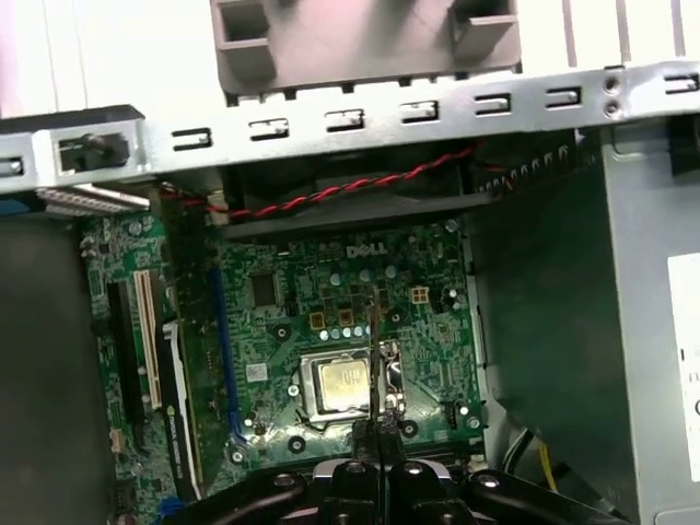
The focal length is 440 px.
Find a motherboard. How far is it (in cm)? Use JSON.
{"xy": [234, 345], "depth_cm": 28.3}
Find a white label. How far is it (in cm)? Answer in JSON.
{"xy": [684, 267], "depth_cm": 14.6}
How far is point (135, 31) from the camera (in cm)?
28.8
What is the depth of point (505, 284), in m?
0.243
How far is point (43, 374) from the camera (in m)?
0.223
